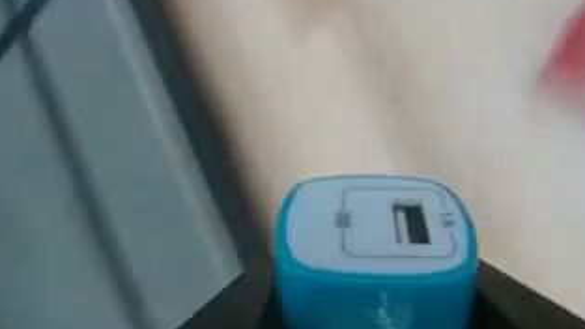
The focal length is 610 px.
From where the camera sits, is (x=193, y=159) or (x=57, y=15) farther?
(x=57, y=15)

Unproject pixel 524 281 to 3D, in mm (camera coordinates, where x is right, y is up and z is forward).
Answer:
(103, -52, 263)

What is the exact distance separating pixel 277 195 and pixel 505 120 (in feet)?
0.446

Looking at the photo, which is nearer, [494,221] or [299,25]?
[494,221]

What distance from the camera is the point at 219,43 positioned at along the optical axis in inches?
13.67

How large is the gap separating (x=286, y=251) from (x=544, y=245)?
201mm

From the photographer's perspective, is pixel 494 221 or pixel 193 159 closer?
pixel 494 221

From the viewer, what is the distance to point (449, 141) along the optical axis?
0.273 metres

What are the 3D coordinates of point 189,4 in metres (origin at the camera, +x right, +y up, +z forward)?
(-0.059, 0.093, 0.357)

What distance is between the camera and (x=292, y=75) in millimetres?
320

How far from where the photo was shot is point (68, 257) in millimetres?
2126

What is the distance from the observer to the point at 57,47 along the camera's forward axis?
193.7 centimetres

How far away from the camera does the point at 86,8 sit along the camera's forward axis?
180.4 cm

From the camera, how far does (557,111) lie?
0.242 m

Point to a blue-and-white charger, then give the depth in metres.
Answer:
(372, 305), 0.082 metres

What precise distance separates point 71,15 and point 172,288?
0.872m

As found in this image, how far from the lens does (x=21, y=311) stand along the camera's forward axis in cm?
236.4
